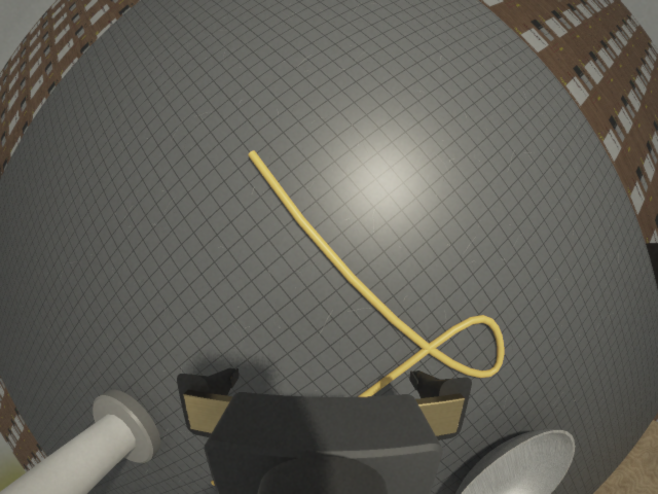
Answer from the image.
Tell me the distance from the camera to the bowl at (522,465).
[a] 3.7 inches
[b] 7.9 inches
b
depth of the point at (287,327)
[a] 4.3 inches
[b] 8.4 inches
b
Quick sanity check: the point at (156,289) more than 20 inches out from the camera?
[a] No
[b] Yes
a
